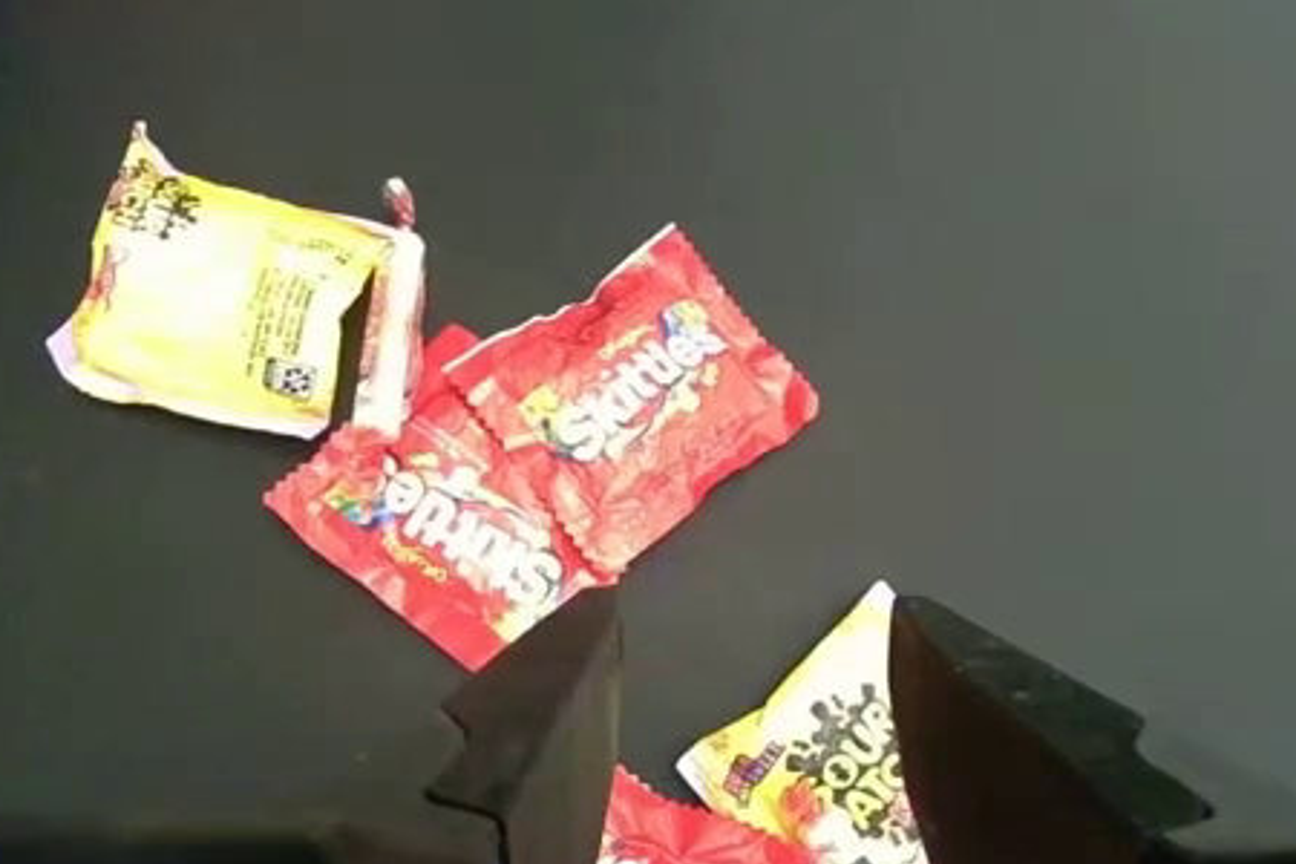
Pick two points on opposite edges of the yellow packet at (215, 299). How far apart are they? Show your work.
True size ≈ 6.7 cm
Edges: (94, 251), (337, 348)
Size in the image = √((337 − 94)² + (348 − 251)²) = 262 px
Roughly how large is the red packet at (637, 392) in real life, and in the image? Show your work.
True size ≈ 6.5 cm
Edges: (571, 305), (709, 486)
Size in the image = √((709 − 571)² + (486 − 305)²) = 228 px
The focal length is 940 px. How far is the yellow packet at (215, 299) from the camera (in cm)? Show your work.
Depth = focal length × true size ÷ size in the image = 940 × 6.7 ÷ 262 = 24.0 cm
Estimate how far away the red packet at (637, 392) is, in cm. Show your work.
Depth = focal length × true size ÷ size in the image = 940 × 6.5 ÷ 228 = 26.8 cm
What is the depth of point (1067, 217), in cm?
30.7
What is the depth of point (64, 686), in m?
0.221
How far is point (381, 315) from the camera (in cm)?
25.0
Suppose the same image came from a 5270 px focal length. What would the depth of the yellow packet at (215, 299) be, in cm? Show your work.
Depth = focal length × true size ÷ size in the image = 5270 × 6.7 ÷ 262 = 134.8 cm
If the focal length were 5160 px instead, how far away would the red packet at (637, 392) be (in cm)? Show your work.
Depth = focal length × true size ÷ size in the image = 5160 × 6.5 ÷ 228 = 147.1 cm
